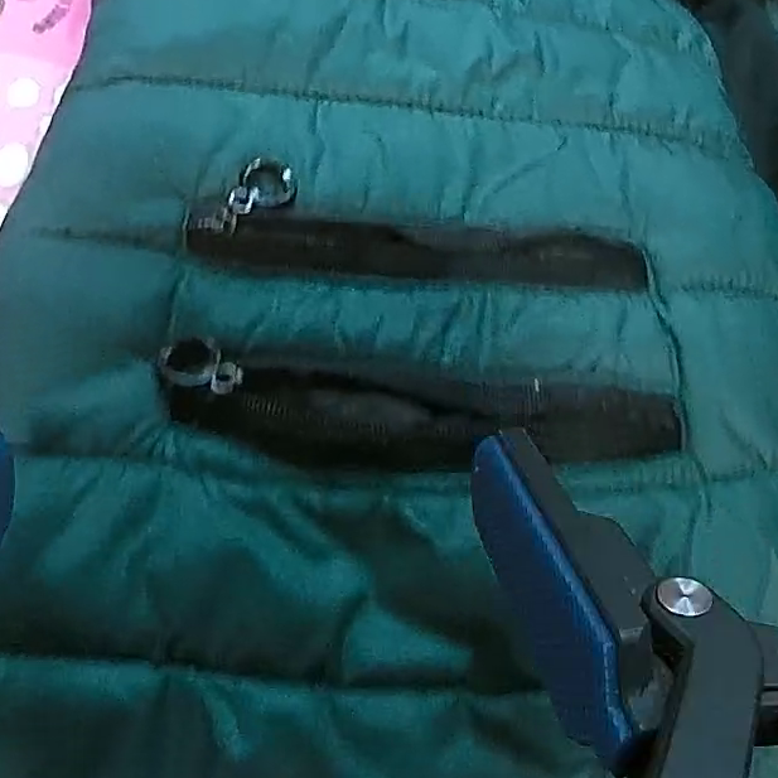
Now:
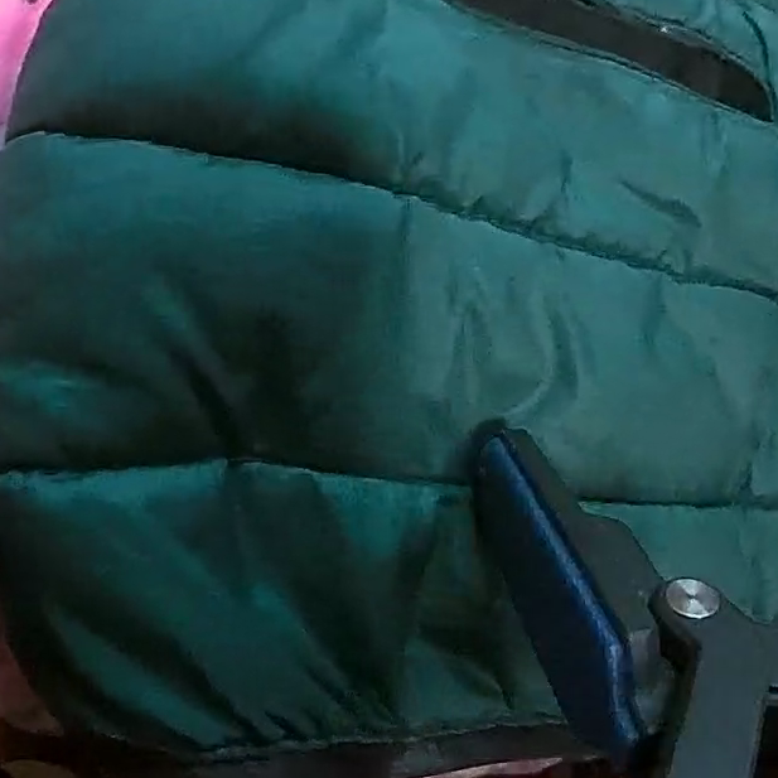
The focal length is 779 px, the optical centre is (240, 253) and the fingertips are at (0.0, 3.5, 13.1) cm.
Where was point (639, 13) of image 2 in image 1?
[503, 376]
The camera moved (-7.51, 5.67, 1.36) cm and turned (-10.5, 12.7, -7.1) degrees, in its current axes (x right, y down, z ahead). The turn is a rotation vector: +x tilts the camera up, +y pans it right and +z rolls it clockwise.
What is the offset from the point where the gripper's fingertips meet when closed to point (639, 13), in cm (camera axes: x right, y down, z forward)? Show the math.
In image 1: (503, 376)
Lens distortion: too large to triangulate
Estimated depth: about 15.4 cm
Right of the camera: about 9.1 cm
Down from the camera: about -5.5 cm
Offset = (right, down, depth) - fingertips = (9.1, -5.5, 15.4) - (0.0, 3.5, 13.1) = (9.1, -9.0, 2.3) cm
Is that point where the fingertips would close? no
